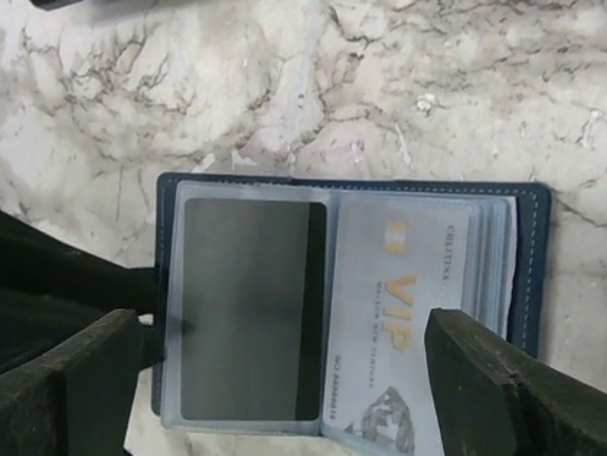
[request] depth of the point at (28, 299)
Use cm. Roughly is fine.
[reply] 20cm
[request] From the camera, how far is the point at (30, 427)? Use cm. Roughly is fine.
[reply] 9cm
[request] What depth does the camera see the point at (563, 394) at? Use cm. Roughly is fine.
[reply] 9cm
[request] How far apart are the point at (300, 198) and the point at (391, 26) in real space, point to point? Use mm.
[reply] 73mm
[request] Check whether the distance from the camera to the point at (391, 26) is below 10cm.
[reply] no
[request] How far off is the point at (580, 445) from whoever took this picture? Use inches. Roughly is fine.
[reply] 3in
